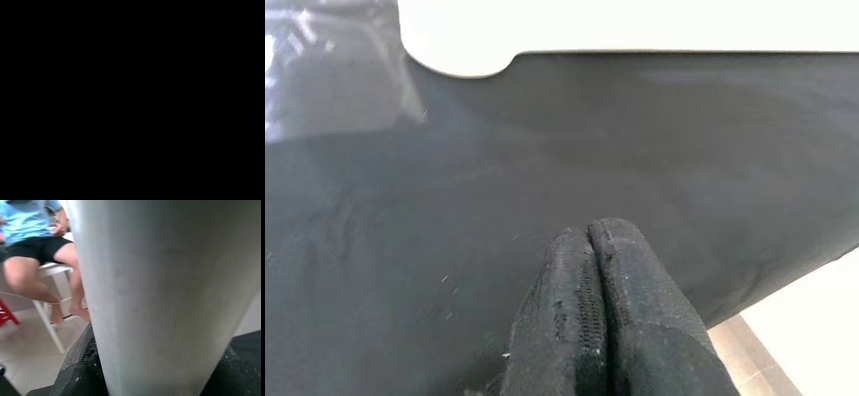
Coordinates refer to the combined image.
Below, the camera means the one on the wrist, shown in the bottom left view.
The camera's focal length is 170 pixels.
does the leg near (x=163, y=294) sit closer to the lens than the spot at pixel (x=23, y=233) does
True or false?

true

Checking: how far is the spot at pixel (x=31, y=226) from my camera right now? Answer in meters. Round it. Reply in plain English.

Looks like 1.03 metres.

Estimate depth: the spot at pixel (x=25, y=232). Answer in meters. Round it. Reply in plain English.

Roughly 1.03 metres.

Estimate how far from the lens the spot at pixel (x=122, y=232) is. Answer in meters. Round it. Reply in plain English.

0.04 metres, roughly.

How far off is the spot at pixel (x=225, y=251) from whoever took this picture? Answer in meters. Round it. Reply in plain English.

Looks like 0.04 metres.

